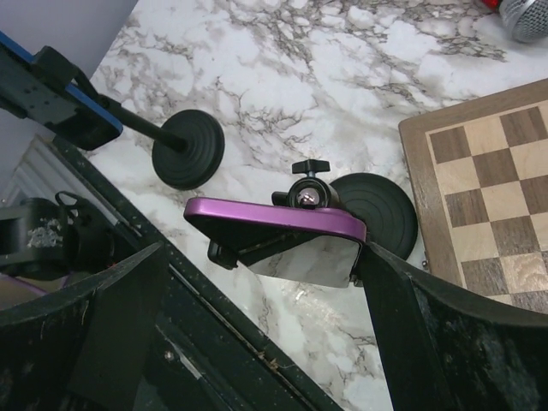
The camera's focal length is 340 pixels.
Nearer to camera: the purple phone located at (x=274, y=221), or pixel (x=60, y=247)? Use a full sentence.
=> Of the purple phone located at (x=274, y=221) and pixel (x=60, y=247), the one in front from the camera's view is the purple phone located at (x=274, y=221).
Is it pixel (x=127, y=271) or pixel (x=92, y=16) that's farther from the camera? Use a full sentence.
=> Of pixel (x=127, y=271) and pixel (x=92, y=16), the more remote from the camera is pixel (x=92, y=16).
what is distance between pixel (x=354, y=235) and the purple phone located at (x=274, y=221)
Use a full sentence.
=> As the crow flies, pixel (x=354, y=235) to the purple phone located at (x=274, y=221) is 0.033 m.
